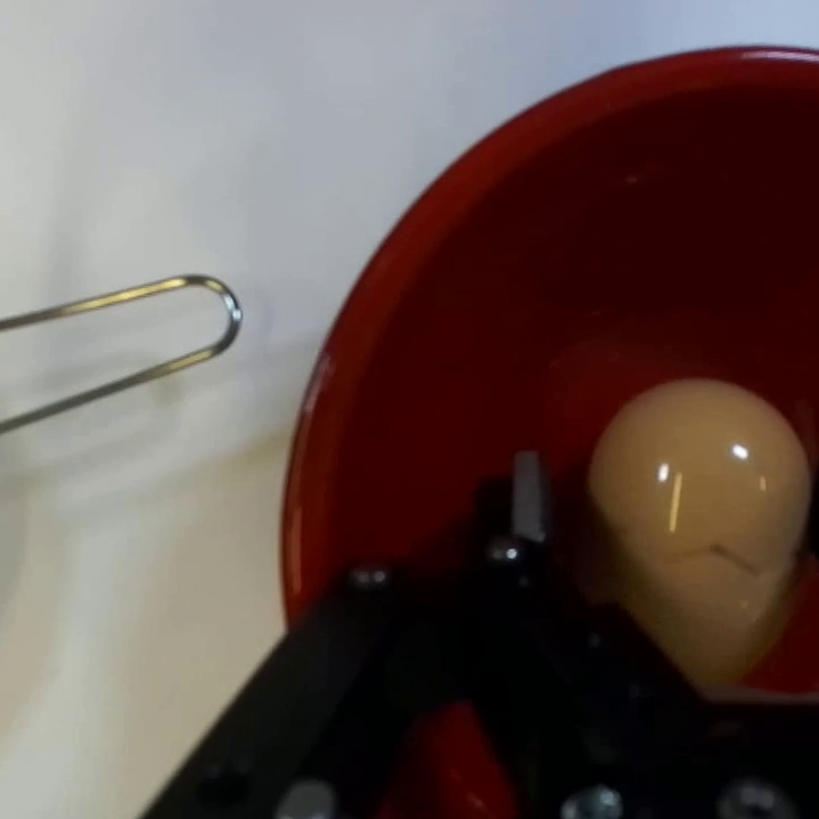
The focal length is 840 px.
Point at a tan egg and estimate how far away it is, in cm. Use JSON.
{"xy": [696, 469], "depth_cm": 16.0}
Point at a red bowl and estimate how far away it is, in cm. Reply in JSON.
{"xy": [758, 219], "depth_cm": 16.9}
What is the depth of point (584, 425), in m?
0.189
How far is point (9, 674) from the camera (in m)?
0.174
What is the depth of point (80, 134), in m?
0.180
